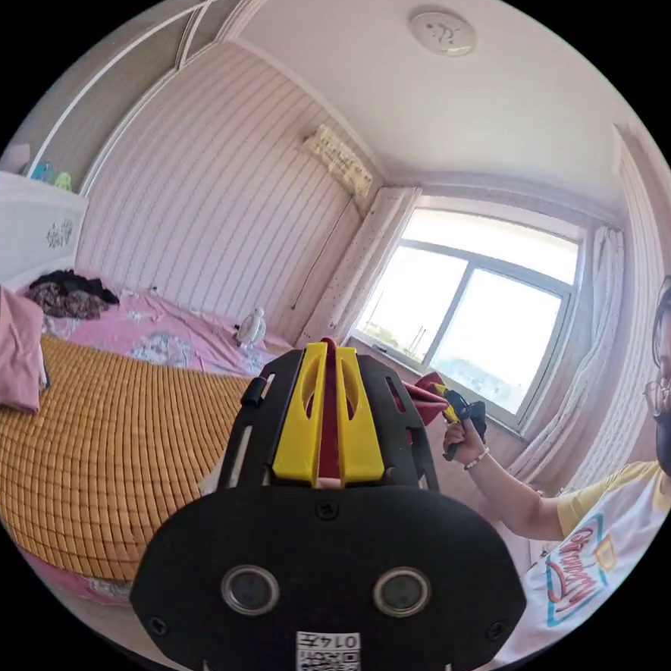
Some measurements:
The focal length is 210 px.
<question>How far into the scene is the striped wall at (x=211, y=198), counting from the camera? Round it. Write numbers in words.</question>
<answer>One hundred ninety-six centimetres</answer>
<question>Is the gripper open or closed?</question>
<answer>Nearly closed, gripping red fabric</answer>
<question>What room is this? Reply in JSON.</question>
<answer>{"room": "bedroom"}</answer>
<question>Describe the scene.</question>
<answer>A black gripper with yellow fingers is in front of the camera, with dark red fabric between its fingers. Behind it are a bed with a brown woven mat and pink floral bedding, a striped wall and a bright window with curtains. On the right, a person in a white and yellow T-shirt holds another yellow and black tool gripping red fabric.</answer>
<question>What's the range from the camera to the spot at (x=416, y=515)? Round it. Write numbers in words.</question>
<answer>Four centimetres</answer>
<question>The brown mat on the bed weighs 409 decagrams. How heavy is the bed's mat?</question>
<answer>The mat weighs 409 decagrams.</answer>
